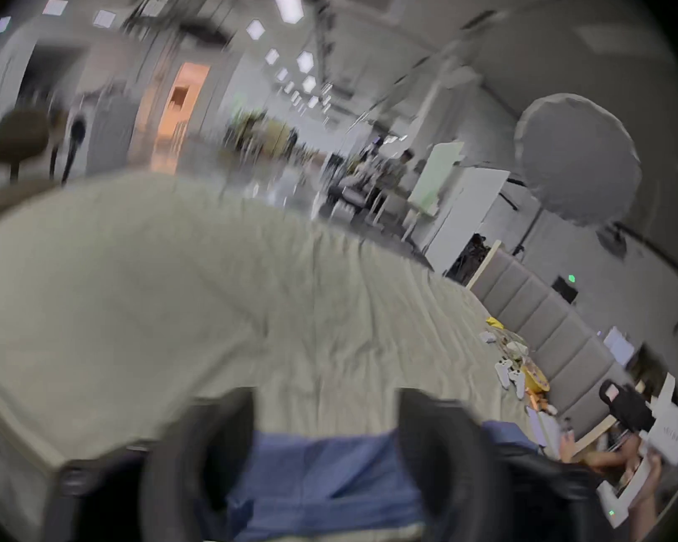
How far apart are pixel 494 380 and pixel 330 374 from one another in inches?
23.88

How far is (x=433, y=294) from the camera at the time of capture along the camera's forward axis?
38.49 inches

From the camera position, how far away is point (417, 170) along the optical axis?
557.9 cm

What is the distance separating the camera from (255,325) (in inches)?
15.15

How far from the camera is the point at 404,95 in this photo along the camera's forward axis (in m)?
5.876

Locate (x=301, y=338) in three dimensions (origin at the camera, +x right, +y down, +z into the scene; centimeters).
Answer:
(-6.6, 12.2, 41.4)

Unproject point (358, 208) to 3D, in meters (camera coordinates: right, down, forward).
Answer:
(0.354, -1.106, 4.117)

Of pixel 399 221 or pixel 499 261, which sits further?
pixel 399 221

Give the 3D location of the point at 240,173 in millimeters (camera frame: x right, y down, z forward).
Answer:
(-1680, -1717, 3712)

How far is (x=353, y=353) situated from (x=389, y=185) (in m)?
4.264

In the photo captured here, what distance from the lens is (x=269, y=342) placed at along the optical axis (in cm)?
36.7

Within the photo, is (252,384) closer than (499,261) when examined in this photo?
Yes

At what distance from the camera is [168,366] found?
242 mm

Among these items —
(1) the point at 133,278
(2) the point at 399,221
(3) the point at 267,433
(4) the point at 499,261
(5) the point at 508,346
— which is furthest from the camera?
(2) the point at 399,221

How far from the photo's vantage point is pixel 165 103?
171.06 inches

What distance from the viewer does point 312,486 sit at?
7.82 inches

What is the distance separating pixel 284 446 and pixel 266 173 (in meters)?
4.975

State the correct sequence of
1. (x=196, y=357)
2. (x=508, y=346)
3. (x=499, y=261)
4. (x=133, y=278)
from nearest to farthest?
(x=196, y=357) → (x=133, y=278) → (x=508, y=346) → (x=499, y=261)

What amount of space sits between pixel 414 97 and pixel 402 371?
781.9cm

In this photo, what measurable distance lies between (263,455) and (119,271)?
39.8 cm

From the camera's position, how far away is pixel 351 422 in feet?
1.000

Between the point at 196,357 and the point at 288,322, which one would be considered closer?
the point at 196,357

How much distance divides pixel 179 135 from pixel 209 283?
6896 millimetres
